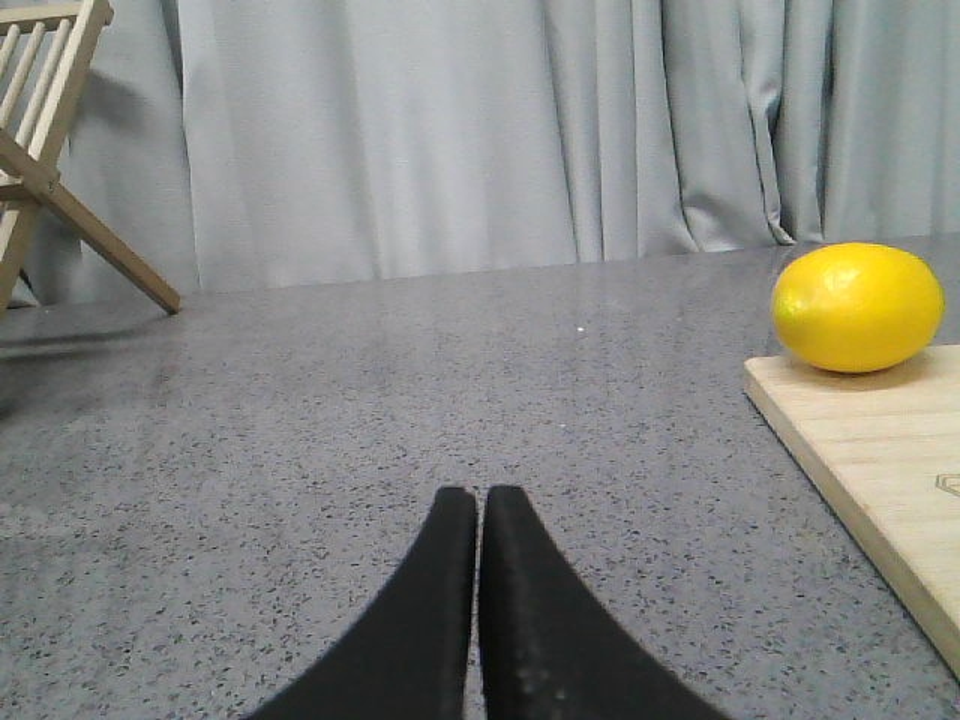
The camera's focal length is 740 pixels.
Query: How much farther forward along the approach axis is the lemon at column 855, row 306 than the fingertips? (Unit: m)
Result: 0.220 m
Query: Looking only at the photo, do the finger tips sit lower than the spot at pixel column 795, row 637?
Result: No
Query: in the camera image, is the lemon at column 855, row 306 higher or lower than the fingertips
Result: Higher
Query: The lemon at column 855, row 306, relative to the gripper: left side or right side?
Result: Right
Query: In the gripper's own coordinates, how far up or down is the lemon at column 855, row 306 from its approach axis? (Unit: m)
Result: Down: 0.037 m
